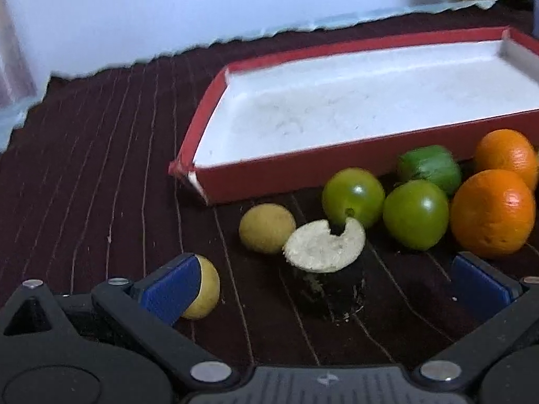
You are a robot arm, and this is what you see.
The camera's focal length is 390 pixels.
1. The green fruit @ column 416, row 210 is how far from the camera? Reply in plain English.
The green fruit @ column 416, row 210 lies at roughly 0.186 m from the camera.
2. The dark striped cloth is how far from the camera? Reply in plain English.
The dark striped cloth lies at roughly 0.274 m from the camera.
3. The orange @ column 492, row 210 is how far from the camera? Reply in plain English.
The orange @ column 492, row 210 lies at roughly 0.166 m from the camera.
